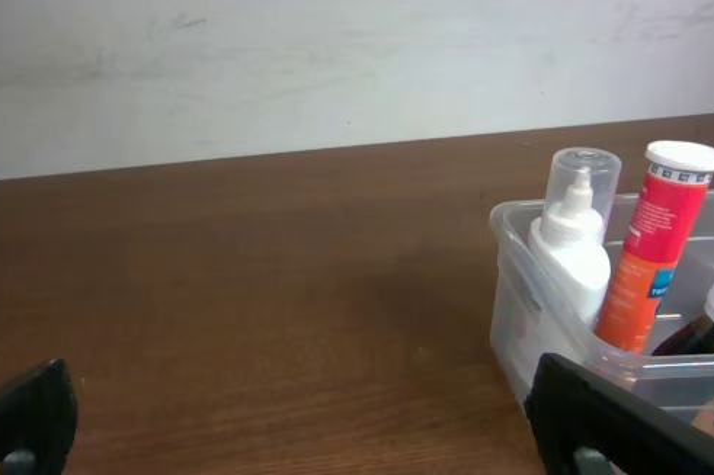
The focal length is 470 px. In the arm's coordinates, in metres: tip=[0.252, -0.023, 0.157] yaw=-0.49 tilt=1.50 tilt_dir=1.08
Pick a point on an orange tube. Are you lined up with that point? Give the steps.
Orange tube: at (655, 243)
Going straight down, the gripper lands: below the image
Offset right in the image: about 0.195 m
Offset up in the image: about 0.155 m
Image right, in the arm's axes = (cos(yaw), sin(yaw)) = (cos(-0.49), sin(-0.49)) = (0.882, -0.471)
Image up, in the arm's axes = (-sin(yaw), cos(yaw)) = (0.471, 0.882)
Move = offset right * image right + offset up * image up = 0.195 * (0.882, -0.471) + 0.155 * (0.471, 0.882) = (0.245, 0.045) m
Goal = tip + move = (0.252, -0.023) + (0.245, 0.045) = (0.497, 0.022) m
Length of the move = sqrt(0.245^2 + 0.045^2) = 0.249 m
Lined up (within 0.02 m)? 0.249 >= 0.02, so no
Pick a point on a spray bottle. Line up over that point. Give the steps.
Spray bottle: at (573, 236)
Going straight down, the gripper lands: below the image
Offset right in the image: about 0.137 m
Offset up in the image: about 0.139 m
Image right, in the arm's axes = (cos(yaw), sin(yaw)) = (cos(-0.49), sin(-0.49)) = (0.882, -0.471)
Image up, in the arm's axes = (-sin(yaw), cos(yaw)) = (0.471, 0.882)
Move = offset right * image right + offset up * image up = 0.137 * (0.882, -0.471) + 0.139 * (0.471, 0.882) = (0.186, 0.058) m
Goal = tip + move = (0.252, -0.023) + (0.186, 0.058) = (0.438, 0.035) m
Length of the move = sqrt(0.186^2 + 0.058^2) = 0.195 m
Already lined up (within 0.02 m)? 0.195 >= 0.02, so no
